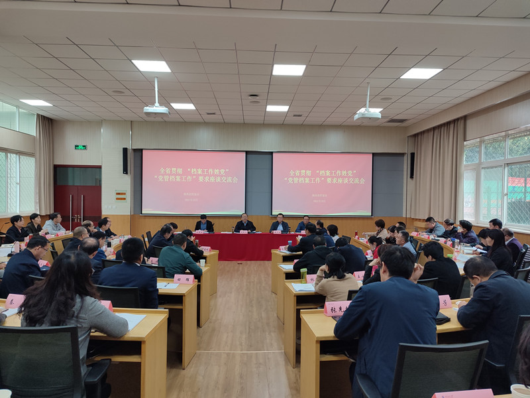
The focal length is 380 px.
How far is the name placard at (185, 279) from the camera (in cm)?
423.0
